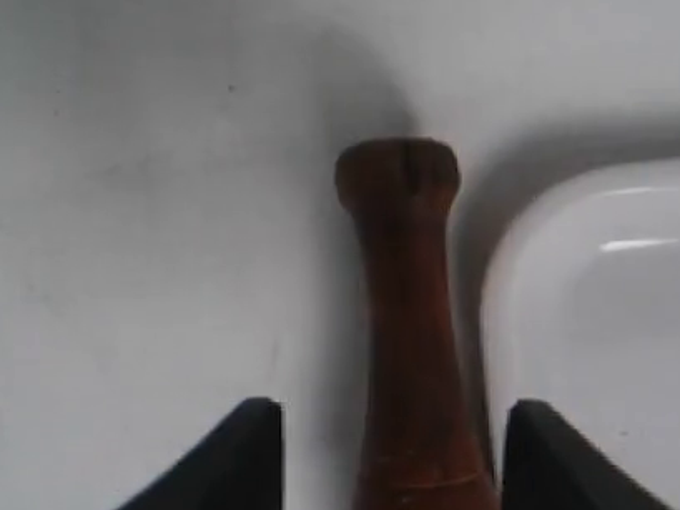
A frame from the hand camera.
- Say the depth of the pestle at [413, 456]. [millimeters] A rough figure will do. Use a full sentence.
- The pestle at [413, 456] sits 150 millimetres from the camera.
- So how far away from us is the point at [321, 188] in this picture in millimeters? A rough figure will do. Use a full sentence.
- The camera is separated from the point at [321, 188] by 184 millimetres.
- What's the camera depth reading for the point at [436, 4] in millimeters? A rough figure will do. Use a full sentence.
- The camera is separated from the point at [436, 4] by 186 millimetres.
